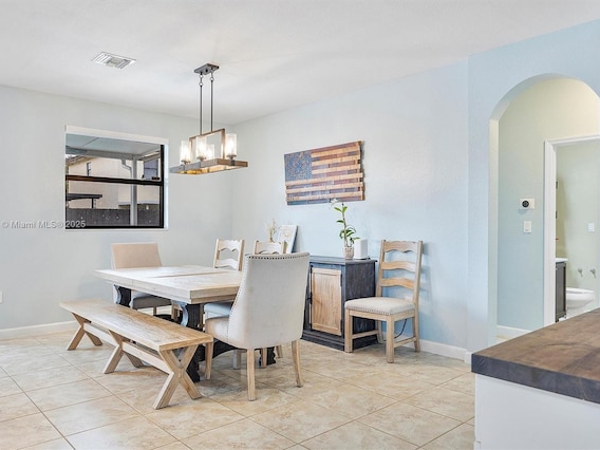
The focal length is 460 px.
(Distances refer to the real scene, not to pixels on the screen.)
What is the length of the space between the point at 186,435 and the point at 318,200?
3123 mm

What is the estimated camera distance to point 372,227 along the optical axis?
452 centimetres

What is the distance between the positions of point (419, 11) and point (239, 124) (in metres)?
3.66

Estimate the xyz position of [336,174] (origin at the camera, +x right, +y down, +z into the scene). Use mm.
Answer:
(381, -527, 4836)

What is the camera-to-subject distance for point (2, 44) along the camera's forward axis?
11.2ft

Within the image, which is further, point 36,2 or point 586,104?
point 586,104

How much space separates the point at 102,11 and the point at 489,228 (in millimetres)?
3138

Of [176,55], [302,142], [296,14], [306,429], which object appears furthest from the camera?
[302,142]

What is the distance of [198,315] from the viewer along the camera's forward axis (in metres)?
3.20

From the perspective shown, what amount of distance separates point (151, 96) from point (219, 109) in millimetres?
848

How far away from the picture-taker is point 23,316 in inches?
179

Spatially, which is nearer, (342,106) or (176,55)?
(176,55)

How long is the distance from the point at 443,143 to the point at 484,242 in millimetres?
916

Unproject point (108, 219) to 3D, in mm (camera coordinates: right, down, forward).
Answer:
(-2222, -67, 5265)

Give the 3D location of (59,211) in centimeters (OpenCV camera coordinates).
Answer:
(-255, -14, 480)

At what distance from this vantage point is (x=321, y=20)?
3.03m

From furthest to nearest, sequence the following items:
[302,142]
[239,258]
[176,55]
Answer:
1. [302,142]
2. [239,258]
3. [176,55]

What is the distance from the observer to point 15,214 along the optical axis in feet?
14.8

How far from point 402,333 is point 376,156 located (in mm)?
1685

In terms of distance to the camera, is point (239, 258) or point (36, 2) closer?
point (36, 2)

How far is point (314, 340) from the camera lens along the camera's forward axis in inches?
172

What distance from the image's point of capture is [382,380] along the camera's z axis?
3.26m

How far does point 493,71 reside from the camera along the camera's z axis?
3.59m
